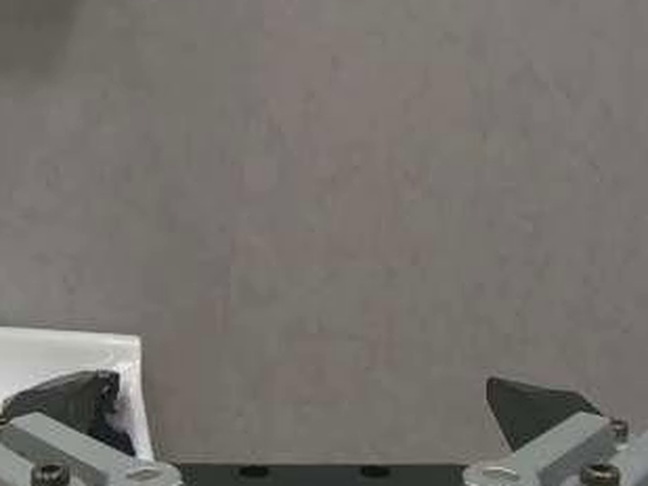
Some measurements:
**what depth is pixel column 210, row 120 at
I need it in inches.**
31.6

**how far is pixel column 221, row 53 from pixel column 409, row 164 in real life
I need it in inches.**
9.1

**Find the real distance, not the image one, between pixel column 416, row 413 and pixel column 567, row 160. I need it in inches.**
12.8

